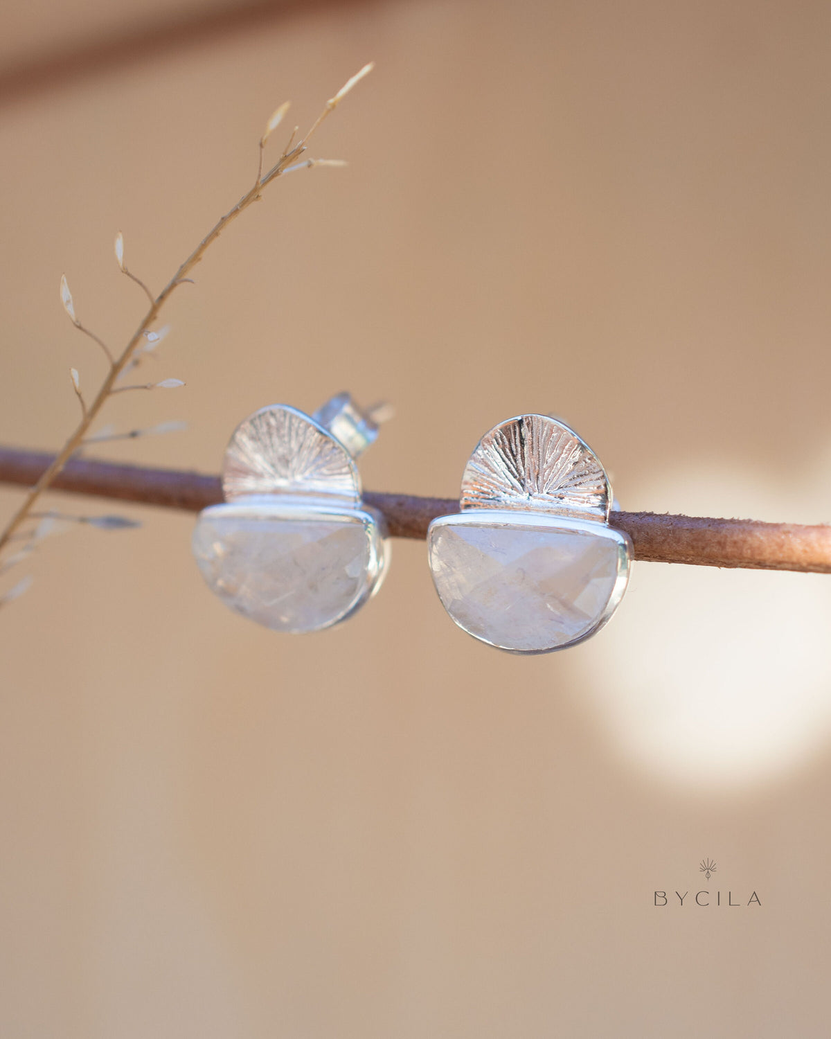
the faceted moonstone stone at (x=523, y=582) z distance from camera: 7.1 cm
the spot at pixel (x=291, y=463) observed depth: 7.9 cm
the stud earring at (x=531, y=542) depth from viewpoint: 7.1 cm
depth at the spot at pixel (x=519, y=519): 7.1 cm
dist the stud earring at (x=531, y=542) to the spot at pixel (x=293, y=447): 1.8 cm
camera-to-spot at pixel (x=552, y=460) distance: 7.0 cm
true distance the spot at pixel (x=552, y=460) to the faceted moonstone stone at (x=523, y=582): 0.7 cm
